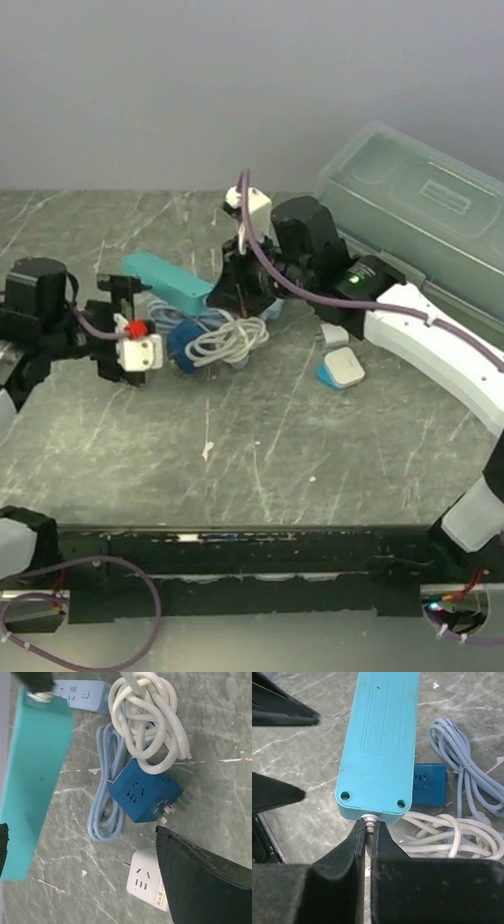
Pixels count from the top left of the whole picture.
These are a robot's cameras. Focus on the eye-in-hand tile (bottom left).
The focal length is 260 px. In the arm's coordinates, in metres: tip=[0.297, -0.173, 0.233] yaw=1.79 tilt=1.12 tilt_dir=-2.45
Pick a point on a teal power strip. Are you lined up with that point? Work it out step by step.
Teal power strip: at (33, 774)
Where the gripper would land, going straight down: (212, 820)
Gap right in the picture ≈ -0.025 m
Gap up in the picture ≈ 0.033 m
Picture right, in the arm's axes = (cos(yaw), sin(yaw)) = (cos(1.79), sin(1.79)) = (-0.217, 0.976)
Picture up, in the arm's axes = (-sin(yaw), cos(yaw)) = (-0.976, -0.217)
Move = gap right · picture right + gap up · picture up = -0.025 · (-0.217, 0.976) + 0.033 · (-0.976, -0.217) = (-0.027, -0.032) m
Target = tip + move = (0.297, -0.173) + (-0.027, -0.032) = (0.270, -0.205) m
Distance to move = √((-0.027)² + (-0.032)²) = 0.042 m
Lined up (within 0.02 m)? 0.042 ≥ 0.02, so no
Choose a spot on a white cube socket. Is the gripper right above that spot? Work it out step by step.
White cube socket: at (145, 880)
Where the gripper would land, going straight down: (212, 820)
Gap right in the picture ≈ -0.056 m
Gap up in the picture ≈ -0.072 m
Picture right, in the arm's axes = (cos(yaw), sin(yaw)) = (cos(1.79), sin(1.79)) = (-0.217, 0.976)
Picture up, in the arm's axes = (-sin(yaw), cos(yaw)) = (-0.976, -0.217)
Move = gap right · picture right + gap up · picture up = -0.056 · (-0.217, 0.976) + (-0.072) · (-0.976, -0.217) = (0.082, -0.039) m
Target = tip + move = (0.297, -0.173) + (0.082, -0.039) = (0.379, -0.212) m
Distance to move = √(0.082² + (-0.039)²) = 0.091 m
Lined up (within 0.02 m)? 0.091 ≥ 0.02, so no
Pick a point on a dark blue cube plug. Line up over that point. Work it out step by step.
Dark blue cube plug: at (145, 798)
Where the gripper would land, going straight down: (212, 820)
Gap right in the picture ≈ -0.055 m
Gap up in the picture ≈ 0.026 m
Picture right, in the arm's axes = (cos(yaw), sin(yaw)) = (cos(1.79), sin(1.79)) = (-0.217, 0.976)
Picture up, in the arm's axes = (-sin(yaw), cos(yaw)) = (-0.976, -0.217)
Move = gap right · picture right + gap up · picture up = -0.055 · (-0.217, 0.976) + 0.026 · (-0.976, -0.217) = (-0.013, -0.059) m
Target = tip + move = (0.297, -0.173) + (-0.013, -0.059) = (0.284, -0.232) m
Distance to move = √((-0.013)² + (-0.059)²) = 0.060 m
Lined up already (within 0.02 m)? 0.060 ≥ 0.02, so no
